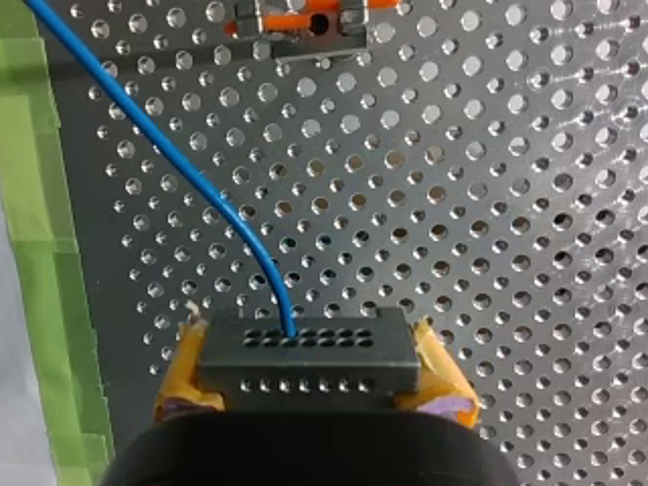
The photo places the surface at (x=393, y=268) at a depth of 33 cm.
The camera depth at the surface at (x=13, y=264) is 35 cm.
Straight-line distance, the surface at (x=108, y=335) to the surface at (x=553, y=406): 26 cm.
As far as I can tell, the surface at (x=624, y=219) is 31 cm from the camera.
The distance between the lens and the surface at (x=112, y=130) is 32 cm.
